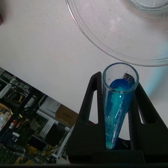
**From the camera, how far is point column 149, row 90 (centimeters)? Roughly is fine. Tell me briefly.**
Along the camera's viewing axis, point column 149, row 90 is 20 cm out.

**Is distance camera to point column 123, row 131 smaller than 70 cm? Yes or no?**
yes

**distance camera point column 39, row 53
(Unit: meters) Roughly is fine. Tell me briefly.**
The distance from the camera to point column 39, row 53 is 0.28 m.

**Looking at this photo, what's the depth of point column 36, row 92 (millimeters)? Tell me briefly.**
In this image, the depth of point column 36, row 92 is roughly 1418 mm.

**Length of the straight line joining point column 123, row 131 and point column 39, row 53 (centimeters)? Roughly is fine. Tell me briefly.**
Between point column 123, row 131 and point column 39, row 53, the distance is 29 cm.

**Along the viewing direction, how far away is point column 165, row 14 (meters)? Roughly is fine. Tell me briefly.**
Relative to the camera, point column 165, row 14 sits at a depth of 0.11 m.

